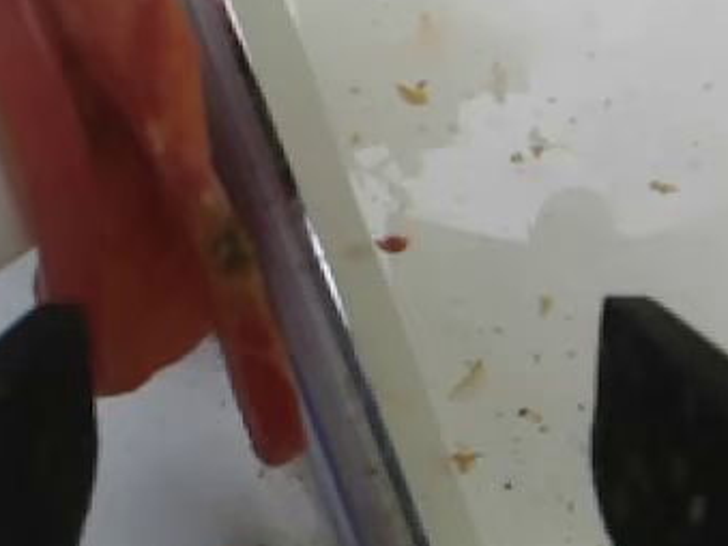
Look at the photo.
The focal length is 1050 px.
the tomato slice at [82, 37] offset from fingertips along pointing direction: 33 mm
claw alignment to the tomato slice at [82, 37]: left by 35 mm and up by 31 mm
